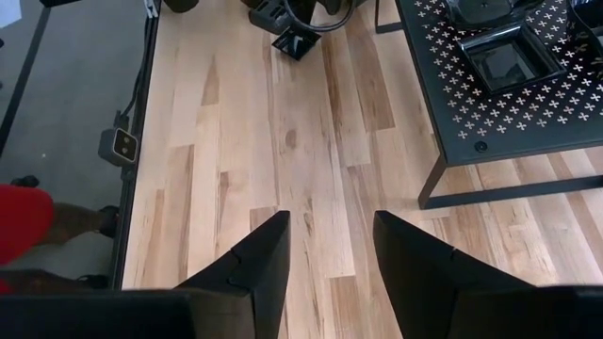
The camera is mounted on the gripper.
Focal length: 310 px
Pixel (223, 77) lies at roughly 52.7 cm from the camera.
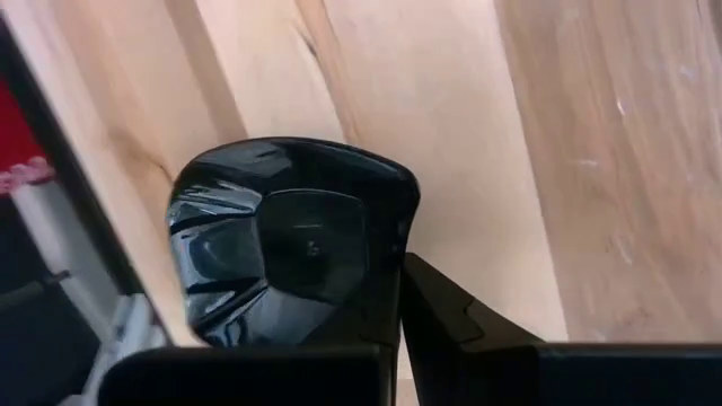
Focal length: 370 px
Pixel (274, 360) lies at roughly 3.4 cm from the camera.
